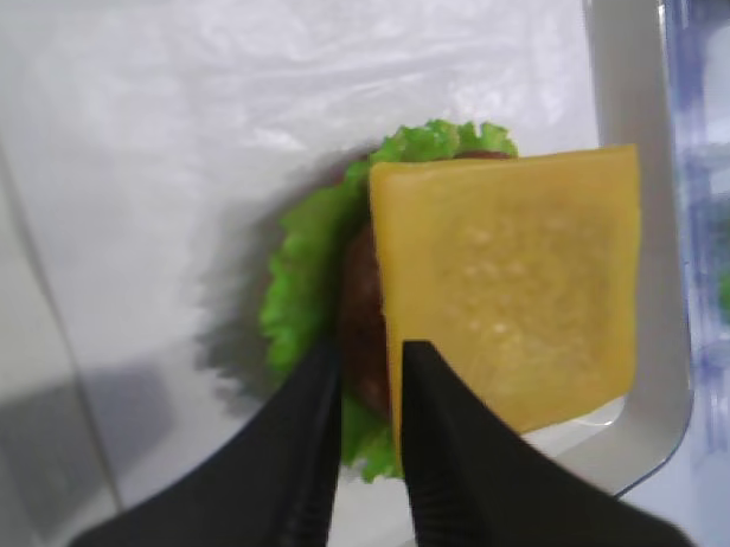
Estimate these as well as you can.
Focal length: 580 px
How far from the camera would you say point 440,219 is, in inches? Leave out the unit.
5.8
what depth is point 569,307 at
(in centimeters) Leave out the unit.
17.3
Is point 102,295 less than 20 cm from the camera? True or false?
True
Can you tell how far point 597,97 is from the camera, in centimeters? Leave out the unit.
22.7
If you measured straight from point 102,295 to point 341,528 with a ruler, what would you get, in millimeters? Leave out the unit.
114
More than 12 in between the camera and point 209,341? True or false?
False
